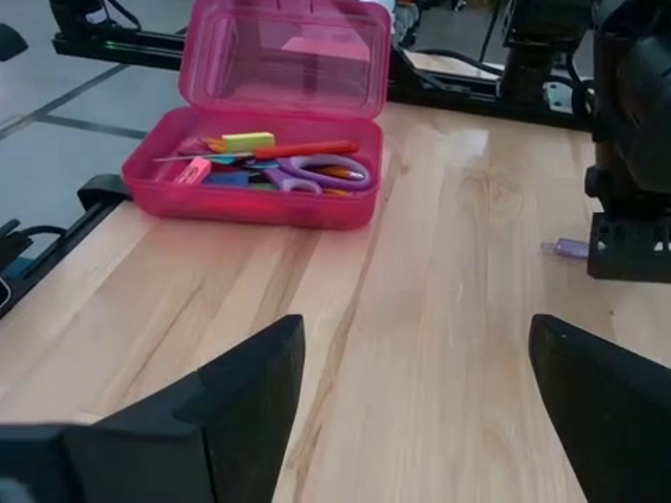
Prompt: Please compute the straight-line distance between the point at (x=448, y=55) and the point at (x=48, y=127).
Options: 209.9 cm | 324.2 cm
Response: 209.9 cm

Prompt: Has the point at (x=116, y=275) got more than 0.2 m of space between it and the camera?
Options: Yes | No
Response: Yes

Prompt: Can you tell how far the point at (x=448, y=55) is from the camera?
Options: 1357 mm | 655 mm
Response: 655 mm

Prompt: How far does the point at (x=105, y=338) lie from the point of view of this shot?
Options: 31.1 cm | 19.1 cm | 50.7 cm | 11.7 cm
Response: 31.1 cm

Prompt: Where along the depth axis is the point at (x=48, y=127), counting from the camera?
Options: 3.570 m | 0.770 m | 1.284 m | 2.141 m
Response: 2.141 m

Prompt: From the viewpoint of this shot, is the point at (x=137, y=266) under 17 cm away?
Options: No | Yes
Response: No

